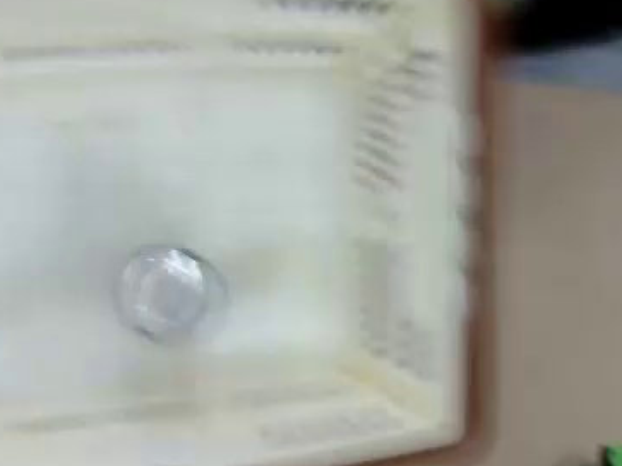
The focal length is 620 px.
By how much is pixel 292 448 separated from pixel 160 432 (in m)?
0.090

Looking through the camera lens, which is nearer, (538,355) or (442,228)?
(442,228)

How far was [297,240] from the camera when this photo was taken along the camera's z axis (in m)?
0.470

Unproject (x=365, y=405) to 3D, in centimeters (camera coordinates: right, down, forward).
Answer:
(3.2, 10.3, 35.9)

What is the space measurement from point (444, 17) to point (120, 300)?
290 millimetres

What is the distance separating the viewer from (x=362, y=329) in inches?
17.63

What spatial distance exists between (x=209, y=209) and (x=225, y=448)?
0.655ft

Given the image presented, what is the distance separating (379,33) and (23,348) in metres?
0.329

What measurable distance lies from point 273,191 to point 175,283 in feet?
0.327

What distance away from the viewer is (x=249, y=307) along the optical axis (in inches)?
18.15

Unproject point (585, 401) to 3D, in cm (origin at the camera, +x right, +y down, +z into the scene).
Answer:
(27.4, 16.7, 55.9)

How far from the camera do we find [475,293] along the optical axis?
29.6cm

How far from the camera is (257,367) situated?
46.4cm

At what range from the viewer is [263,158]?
0.462 meters

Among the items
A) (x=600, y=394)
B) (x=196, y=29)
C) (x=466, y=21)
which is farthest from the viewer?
(x=600, y=394)

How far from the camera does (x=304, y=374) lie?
46.0 centimetres

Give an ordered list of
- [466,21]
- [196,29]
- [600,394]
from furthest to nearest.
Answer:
[600,394] > [196,29] > [466,21]

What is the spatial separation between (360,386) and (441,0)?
249mm

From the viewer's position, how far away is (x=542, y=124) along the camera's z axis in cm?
53.1

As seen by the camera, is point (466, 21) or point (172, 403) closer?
point (466, 21)

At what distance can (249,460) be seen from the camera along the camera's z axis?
27.7 centimetres

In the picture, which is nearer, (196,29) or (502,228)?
(196,29)

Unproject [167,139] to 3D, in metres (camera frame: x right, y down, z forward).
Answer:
(-0.105, -0.069, 0.441)
